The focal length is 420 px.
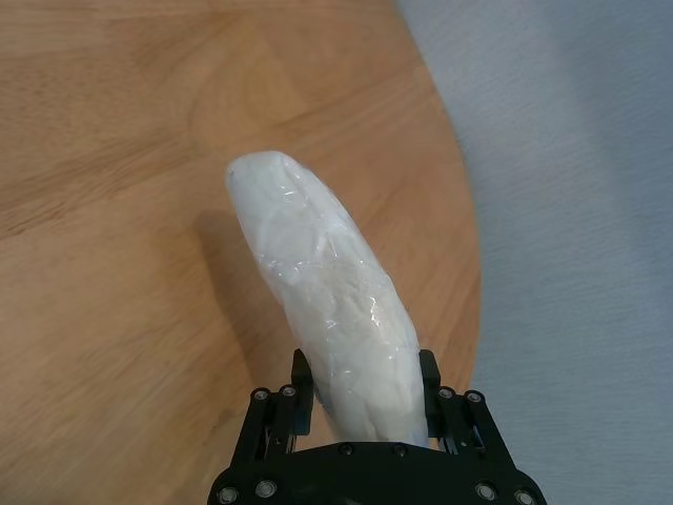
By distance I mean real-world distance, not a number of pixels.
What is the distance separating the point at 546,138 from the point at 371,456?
1.316ft

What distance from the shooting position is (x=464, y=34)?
43.3 centimetres

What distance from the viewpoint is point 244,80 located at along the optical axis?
25.0 cm

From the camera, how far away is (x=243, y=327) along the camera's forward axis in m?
0.20

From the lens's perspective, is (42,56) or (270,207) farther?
(42,56)

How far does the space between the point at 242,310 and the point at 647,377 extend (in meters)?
0.43

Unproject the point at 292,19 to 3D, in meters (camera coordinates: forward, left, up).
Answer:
(0.309, 0.033, 0.176)

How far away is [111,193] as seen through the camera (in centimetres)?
17.2

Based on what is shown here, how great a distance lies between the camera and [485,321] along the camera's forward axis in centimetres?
50.7

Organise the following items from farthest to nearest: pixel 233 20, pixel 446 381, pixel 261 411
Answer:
1. pixel 446 381
2. pixel 233 20
3. pixel 261 411

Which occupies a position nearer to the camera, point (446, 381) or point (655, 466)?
point (446, 381)

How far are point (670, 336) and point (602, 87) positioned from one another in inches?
9.52

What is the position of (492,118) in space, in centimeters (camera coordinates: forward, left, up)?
(43.9, -16.6, 14.5)

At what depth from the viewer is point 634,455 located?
43.9 centimetres

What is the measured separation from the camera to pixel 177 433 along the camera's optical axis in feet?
0.52

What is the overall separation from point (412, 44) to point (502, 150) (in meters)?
0.15

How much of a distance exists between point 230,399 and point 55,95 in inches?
5.76

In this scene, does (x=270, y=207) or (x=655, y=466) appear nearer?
(x=270, y=207)

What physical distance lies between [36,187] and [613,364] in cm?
50.6

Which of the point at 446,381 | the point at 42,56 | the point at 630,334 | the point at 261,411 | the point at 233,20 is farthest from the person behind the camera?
the point at 630,334

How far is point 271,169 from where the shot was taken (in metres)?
0.15

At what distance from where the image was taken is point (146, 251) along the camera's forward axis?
174mm

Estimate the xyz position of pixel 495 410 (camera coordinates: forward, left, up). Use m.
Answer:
(0.531, -0.205, -0.201)
